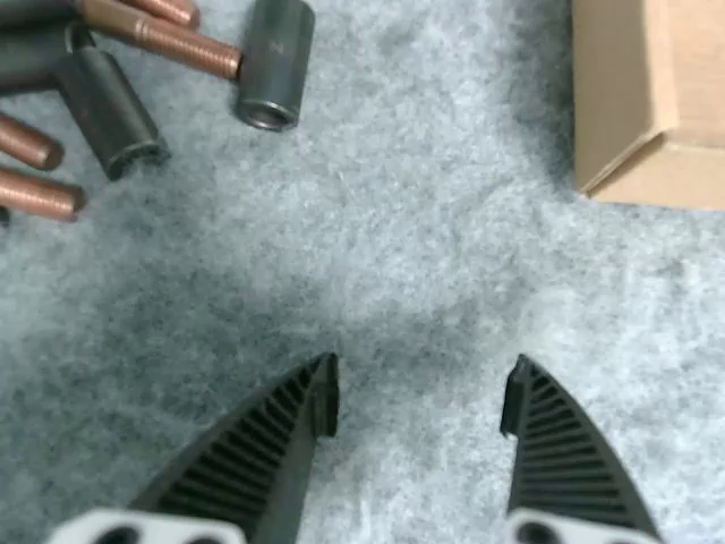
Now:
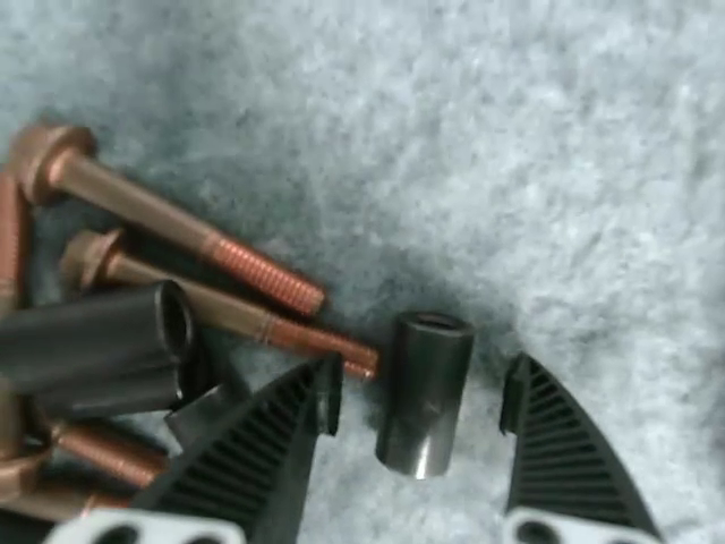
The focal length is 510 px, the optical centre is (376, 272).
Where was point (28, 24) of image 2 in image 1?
out of view
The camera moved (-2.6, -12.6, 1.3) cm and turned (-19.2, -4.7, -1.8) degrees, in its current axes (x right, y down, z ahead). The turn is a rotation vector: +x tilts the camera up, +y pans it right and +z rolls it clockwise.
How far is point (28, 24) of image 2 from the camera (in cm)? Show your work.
Same point in image 1: out of view, so can't triangulate
Depth by eye ≈ 11.1 cm
